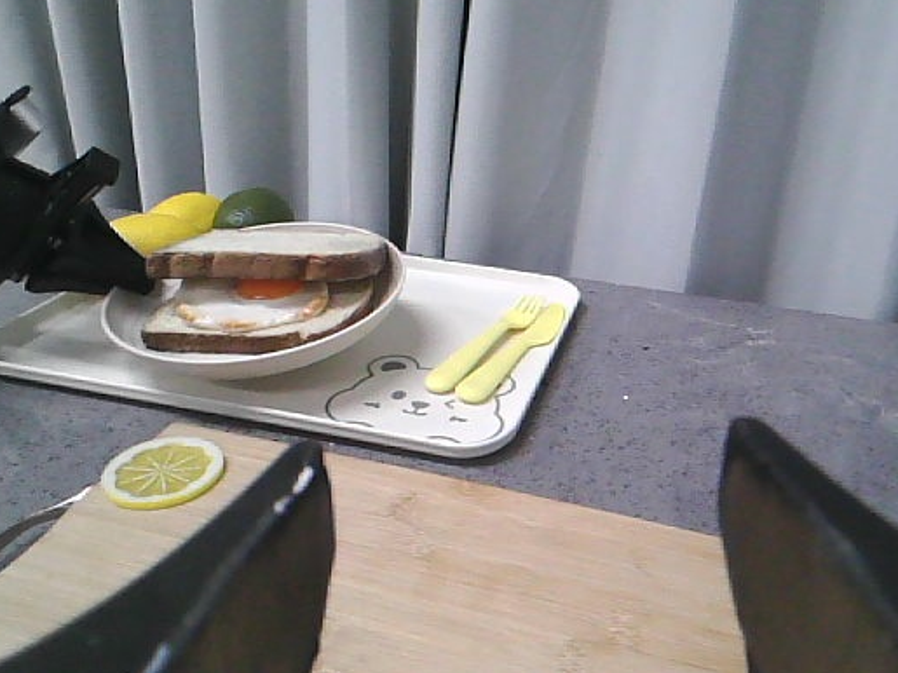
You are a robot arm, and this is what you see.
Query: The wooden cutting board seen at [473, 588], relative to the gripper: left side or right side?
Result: left
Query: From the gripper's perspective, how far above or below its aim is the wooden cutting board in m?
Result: down: 0.202 m
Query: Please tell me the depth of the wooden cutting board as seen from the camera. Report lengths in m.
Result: approximately 0.386 m
